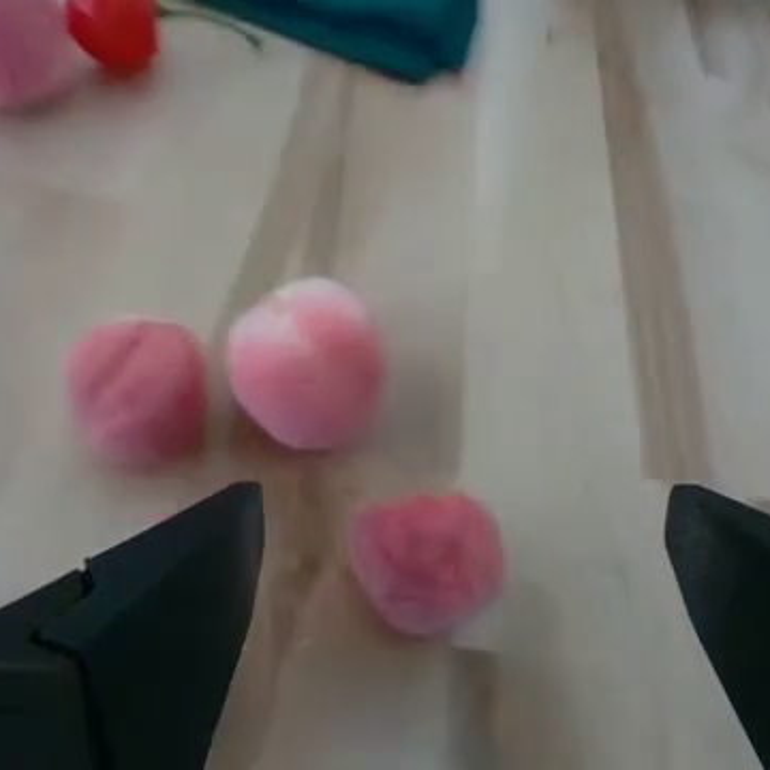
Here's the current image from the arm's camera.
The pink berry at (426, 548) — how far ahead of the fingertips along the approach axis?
About 6 millimeters, forward only.
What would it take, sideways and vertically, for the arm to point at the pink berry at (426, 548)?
Move 7 millimeters to the left and 10 millimeters down.
